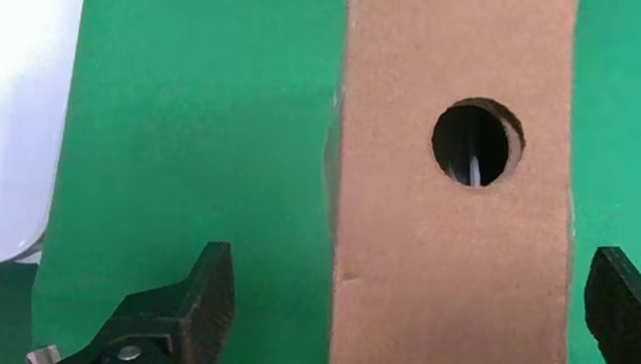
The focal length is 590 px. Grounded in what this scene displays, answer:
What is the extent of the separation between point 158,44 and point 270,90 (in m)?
0.083

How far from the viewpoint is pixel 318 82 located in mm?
401

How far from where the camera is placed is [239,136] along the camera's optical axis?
40.4cm

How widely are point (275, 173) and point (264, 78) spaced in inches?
2.56

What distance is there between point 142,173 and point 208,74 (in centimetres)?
8.0

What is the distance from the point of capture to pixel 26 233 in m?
0.431

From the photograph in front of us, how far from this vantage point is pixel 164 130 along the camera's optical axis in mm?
410

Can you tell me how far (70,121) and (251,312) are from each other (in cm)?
17.9

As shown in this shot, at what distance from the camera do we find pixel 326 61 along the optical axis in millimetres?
402

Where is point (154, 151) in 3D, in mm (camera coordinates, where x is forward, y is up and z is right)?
(409, 20, -110)

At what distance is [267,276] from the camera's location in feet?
1.275

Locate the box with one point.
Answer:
(448, 278)

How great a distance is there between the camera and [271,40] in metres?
0.409

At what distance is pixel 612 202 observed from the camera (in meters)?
0.364

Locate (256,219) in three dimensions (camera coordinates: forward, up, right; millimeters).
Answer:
(395, -26, -41)
